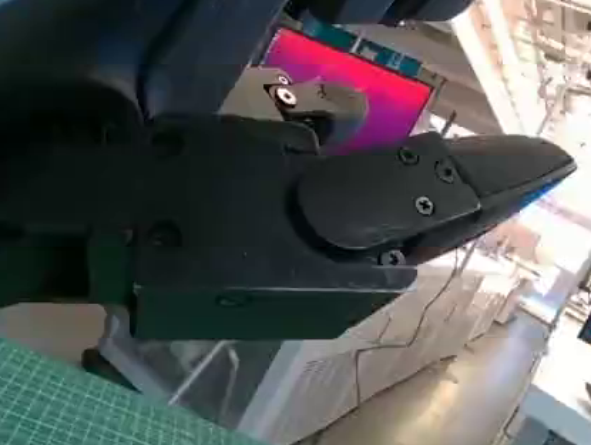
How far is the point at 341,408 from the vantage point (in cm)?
204.7

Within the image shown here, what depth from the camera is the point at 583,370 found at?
1.293m

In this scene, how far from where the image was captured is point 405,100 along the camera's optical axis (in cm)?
159.0

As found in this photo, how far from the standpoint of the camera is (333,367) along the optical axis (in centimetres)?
175.7

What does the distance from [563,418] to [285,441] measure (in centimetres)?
96.9

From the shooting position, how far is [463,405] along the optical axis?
111.65 inches

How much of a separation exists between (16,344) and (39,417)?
8.0 cm

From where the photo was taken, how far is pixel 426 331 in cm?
259.2

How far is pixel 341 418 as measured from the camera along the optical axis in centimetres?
212.3

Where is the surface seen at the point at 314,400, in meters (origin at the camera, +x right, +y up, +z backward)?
(0.058, -0.550, -1.752)

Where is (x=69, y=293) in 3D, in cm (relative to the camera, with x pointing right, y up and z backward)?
(-3.6, -1.1, -9.1)

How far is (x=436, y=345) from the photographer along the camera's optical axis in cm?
296.5

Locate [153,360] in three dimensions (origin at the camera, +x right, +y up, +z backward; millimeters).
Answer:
(-416, -401, -1649)

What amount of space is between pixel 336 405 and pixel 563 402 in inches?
44.30

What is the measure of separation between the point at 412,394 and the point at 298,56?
68.52 inches

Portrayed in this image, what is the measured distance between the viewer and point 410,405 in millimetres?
2551
